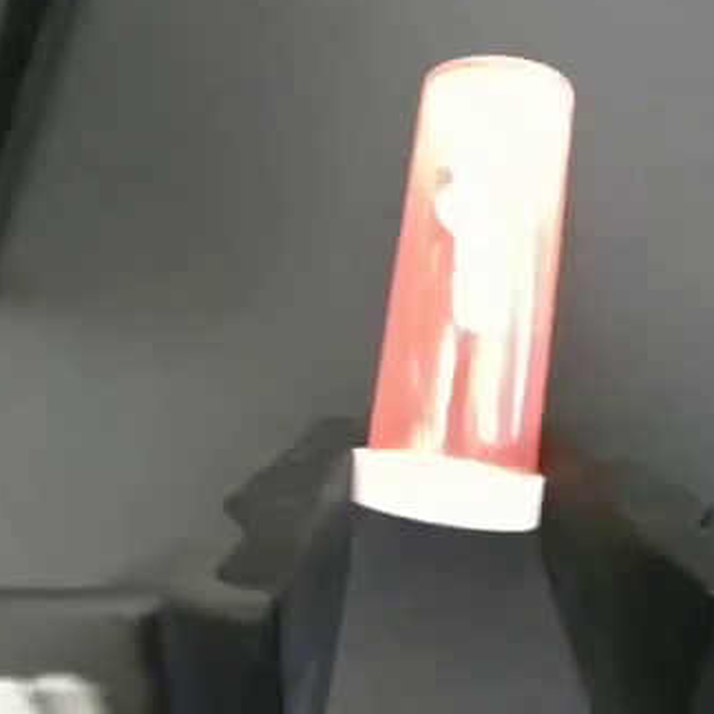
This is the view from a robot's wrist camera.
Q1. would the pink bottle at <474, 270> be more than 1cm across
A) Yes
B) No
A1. A)

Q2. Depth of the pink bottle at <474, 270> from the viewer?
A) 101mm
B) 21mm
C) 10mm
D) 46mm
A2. A)

